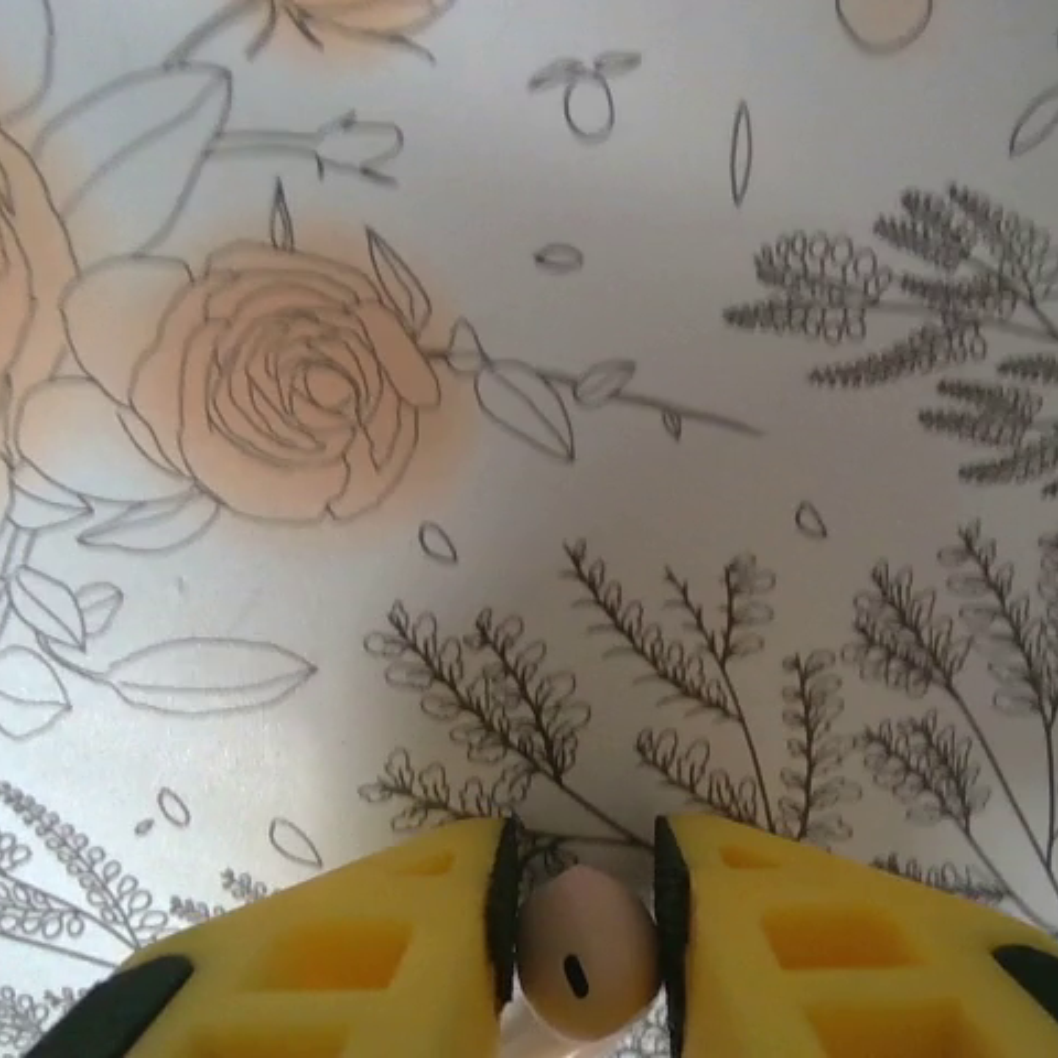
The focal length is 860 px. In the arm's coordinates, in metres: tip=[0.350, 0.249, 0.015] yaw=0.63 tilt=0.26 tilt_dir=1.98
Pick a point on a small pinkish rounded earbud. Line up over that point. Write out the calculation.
Small pinkish rounded earbud: pixel (587, 953)
Going straight down, the gripper lands at: (588, 856)
Gap right in the picture ≈ -0.002 m
Gap up in the picture ≈ -0.004 m
Picture right, in the arm's axes = (cos(yaw), sin(yaw)) = (cos(0.63), sin(0.63)) = (0.808, 0.589)
Picture up, in the arm's axes = (-sin(yaw), cos(yaw)) = (-0.589, 0.808)
Move = gap right × picture right + gap up × picture up = -0.002 × (0.808, 0.589) + (-0.004) × (-0.589, 0.808) = (0.001, -0.004) m
Target = tip + move = (0.350, 0.249) + (0.001, -0.004) = (0.351, 0.245) m
Distance to move = √(0.001² + (-0.004)²) = 0.004 m
Lined up before moving (within 0.02 m)? 0.004 < 0.02, so yes
